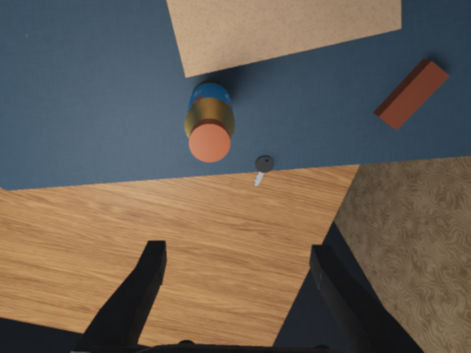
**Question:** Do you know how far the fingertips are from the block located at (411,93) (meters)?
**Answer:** About 0.287 m.

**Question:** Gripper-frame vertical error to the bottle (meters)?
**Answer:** Moving 0.025 m up aligns it.

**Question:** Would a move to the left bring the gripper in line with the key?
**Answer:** no

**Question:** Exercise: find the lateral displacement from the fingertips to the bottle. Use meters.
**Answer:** About 0.015 m left, I think.

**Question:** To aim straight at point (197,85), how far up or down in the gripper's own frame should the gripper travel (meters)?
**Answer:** Nudge it 0.025 m up.

